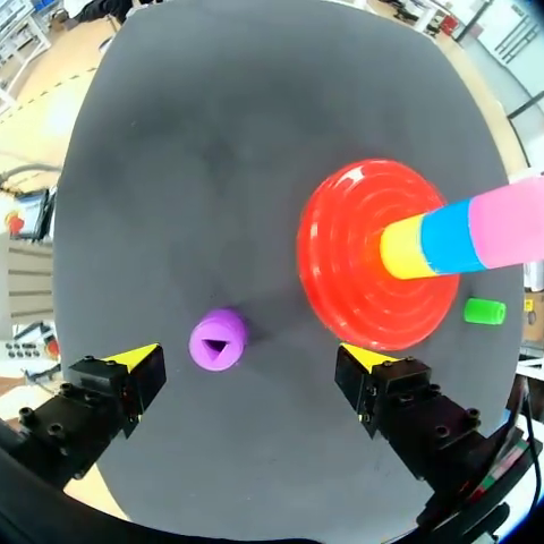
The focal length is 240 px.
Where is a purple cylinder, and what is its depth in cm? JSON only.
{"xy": [218, 340], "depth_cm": 13.7}
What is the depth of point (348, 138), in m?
0.197
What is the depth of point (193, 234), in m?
0.185
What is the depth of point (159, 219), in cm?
18.5
